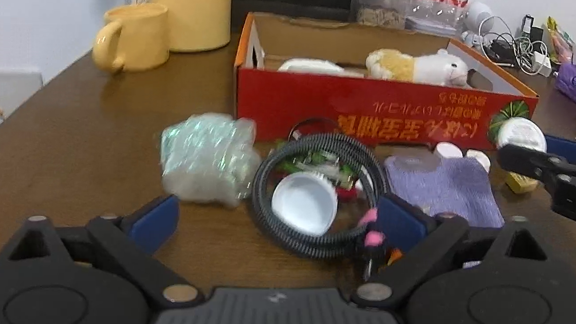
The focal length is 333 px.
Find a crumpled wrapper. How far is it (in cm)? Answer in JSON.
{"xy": [205, 163], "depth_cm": 19.9}
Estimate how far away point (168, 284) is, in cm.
6.1
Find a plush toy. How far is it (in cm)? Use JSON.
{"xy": [418, 67], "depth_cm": 35.2}
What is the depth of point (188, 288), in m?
0.06
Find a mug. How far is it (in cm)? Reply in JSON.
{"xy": [139, 42], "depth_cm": 41.5}
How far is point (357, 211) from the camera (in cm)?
22.8
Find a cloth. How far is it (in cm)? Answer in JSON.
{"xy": [445, 187], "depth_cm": 24.4}
